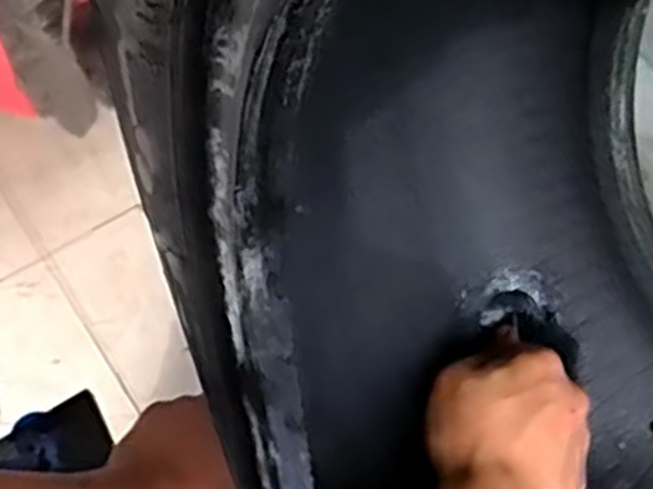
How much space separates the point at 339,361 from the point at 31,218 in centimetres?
141.0

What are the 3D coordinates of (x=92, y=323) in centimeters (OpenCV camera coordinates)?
(-43.1, 14.5, 159.5)

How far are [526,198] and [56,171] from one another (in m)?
1.45

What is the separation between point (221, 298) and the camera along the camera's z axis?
12.85 inches

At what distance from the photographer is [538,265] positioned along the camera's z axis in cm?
49.3

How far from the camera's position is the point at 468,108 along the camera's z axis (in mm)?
450

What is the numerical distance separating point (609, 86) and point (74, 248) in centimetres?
146.7

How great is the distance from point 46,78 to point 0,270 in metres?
0.40

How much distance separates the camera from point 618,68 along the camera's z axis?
355 mm

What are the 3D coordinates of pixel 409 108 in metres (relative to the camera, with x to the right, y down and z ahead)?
(0.042, -0.069, 0.446)

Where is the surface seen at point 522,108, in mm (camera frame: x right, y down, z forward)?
(100, -69, 448)

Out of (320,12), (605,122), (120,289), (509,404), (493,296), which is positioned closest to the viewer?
(320,12)

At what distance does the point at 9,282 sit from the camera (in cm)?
169.3

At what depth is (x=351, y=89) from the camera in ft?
1.41

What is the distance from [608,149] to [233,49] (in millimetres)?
221

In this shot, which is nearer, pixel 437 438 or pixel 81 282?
pixel 437 438

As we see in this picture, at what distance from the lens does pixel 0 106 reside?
193.6 centimetres

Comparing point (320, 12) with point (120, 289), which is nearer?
point (320, 12)

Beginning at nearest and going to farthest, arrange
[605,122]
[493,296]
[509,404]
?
1. [605,122]
2. [509,404]
3. [493,296]

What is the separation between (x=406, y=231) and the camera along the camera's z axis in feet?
1.54

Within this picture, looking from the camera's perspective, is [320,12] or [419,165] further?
[419,165]

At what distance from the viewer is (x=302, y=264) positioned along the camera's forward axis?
0.45 metres
